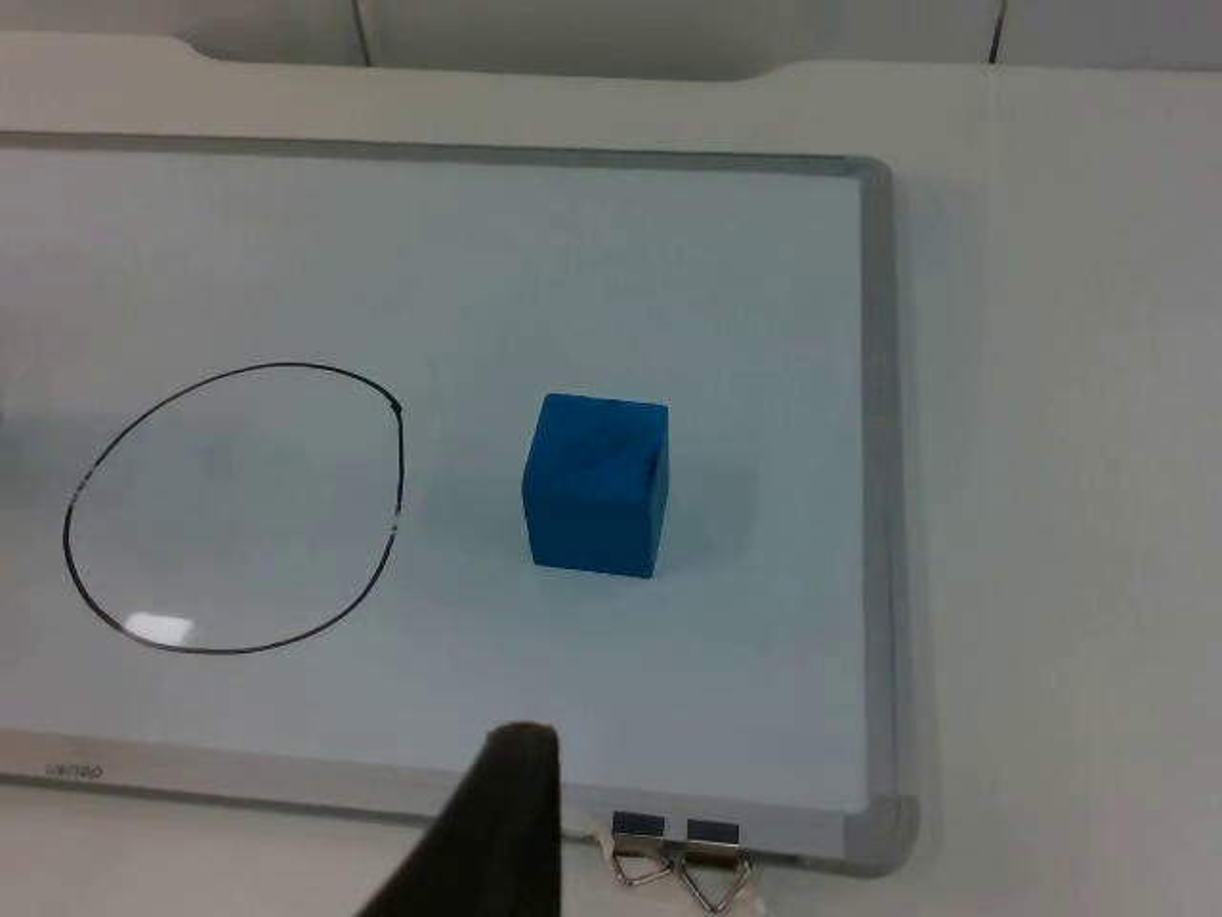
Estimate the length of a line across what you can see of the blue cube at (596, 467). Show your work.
Physical span ~ 6.8 cm
Edges: (585, 570), (604, 399)
Apparent span = sqrt((604 - 585)**2 + (570 - 399)**2) = 172 px
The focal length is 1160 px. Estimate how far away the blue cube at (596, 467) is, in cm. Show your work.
Depth = focal length * physical span / apparent span = 1160 * 6.8 / 172 = 45.9 cm
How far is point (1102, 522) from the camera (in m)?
0.48
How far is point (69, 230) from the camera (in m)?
0.63
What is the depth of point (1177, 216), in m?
0.60
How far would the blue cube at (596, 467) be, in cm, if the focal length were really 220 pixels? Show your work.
Depth = focal length * physical span / apparent span = 220 * 6.8 / 172 = 8.7 cm
